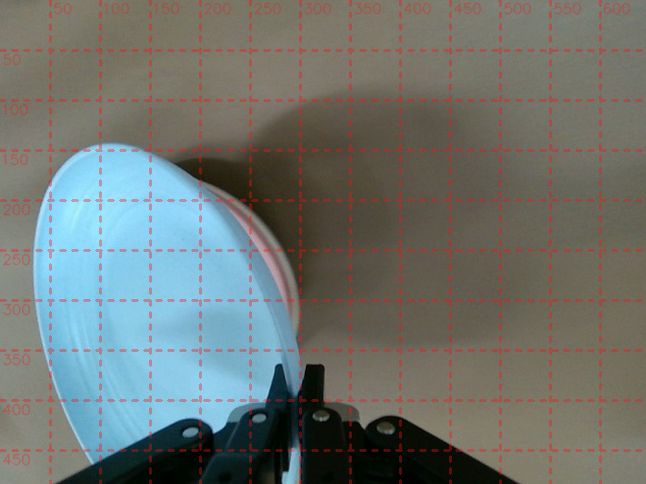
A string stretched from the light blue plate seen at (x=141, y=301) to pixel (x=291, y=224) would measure five inches.
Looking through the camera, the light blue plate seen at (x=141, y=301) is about eight inches away.
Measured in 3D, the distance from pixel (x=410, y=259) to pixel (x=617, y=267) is five inches.
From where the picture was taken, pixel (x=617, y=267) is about ten inches away.
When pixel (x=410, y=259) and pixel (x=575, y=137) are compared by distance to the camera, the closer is pixel (x=575, y=137).
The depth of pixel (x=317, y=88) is ten inches.
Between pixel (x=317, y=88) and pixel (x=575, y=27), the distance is six inches.
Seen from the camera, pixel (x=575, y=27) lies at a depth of eight inches.
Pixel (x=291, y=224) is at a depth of twelve inches.
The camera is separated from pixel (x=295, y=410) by five inches.
